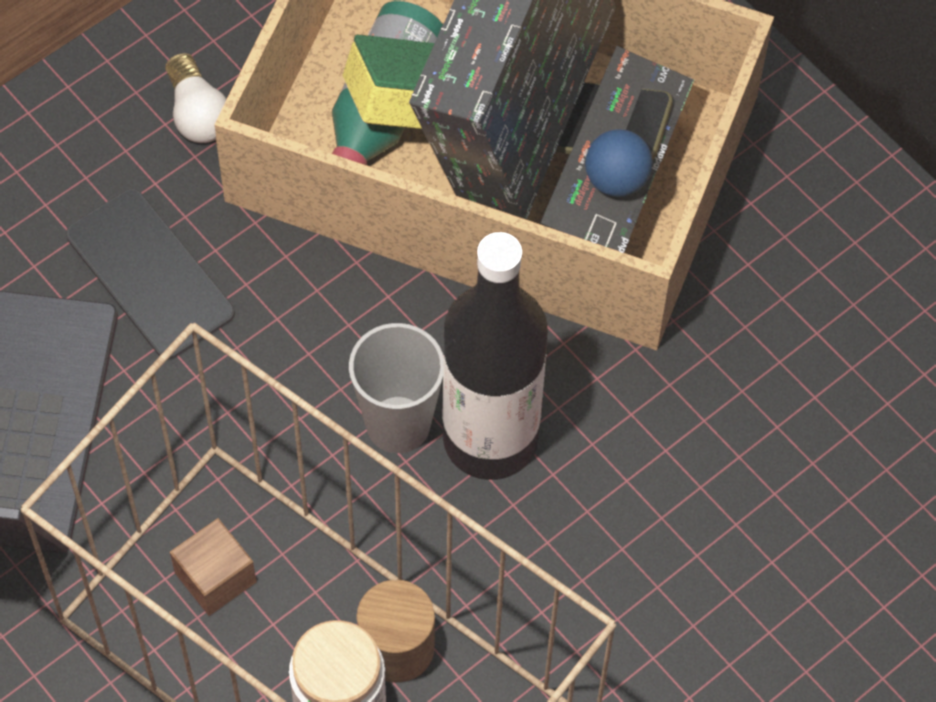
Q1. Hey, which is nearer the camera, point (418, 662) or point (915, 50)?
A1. point (418, 662)

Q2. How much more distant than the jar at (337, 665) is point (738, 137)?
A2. about 30 cm

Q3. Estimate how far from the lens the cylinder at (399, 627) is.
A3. about 191 cm

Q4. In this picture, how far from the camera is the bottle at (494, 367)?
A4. about 187 cm

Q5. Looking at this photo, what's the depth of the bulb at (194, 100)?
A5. about 214 cm

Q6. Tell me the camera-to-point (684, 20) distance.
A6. about 213 cm

